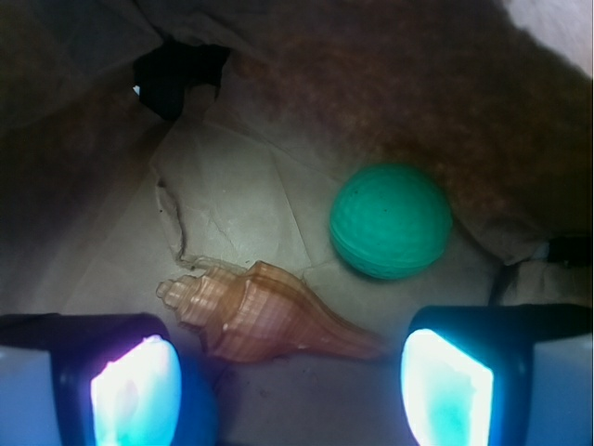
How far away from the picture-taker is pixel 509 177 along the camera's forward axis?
0.102 metres

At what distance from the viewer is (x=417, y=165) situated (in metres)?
0.122

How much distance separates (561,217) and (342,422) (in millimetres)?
105

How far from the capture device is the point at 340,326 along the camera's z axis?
10.3 centimetres

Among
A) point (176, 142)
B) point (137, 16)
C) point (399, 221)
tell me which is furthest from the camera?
point (176, 142)

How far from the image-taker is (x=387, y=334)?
11.6cm

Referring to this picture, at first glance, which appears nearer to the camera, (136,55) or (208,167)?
(136,55)

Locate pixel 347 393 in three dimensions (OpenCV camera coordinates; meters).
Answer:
(0.025, 0.062, 0.113)

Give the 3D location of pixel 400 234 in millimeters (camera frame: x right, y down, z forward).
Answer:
(37, 2, 95)

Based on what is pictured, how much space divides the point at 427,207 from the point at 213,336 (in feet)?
0.258

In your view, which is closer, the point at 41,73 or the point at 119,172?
the point at 41,73

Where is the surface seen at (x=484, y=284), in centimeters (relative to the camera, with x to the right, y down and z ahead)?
(8.4, 2.4, 12.3)

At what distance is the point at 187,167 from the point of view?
12.1 centimetres

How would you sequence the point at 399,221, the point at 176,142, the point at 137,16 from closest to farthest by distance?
1. the point at 137,16
2. the point at 399,221
3. the point at 176,142

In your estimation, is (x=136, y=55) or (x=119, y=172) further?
(x=119, y=172)

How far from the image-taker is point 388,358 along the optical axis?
11.6cm

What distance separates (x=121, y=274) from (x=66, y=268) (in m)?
0.020

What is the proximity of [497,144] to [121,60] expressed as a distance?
0.113 meters

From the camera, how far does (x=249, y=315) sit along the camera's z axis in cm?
9.1

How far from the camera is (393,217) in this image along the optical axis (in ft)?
0.314

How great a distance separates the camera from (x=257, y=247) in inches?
4.76

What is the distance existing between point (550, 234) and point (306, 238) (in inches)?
3.48

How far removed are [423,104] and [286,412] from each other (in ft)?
0.389
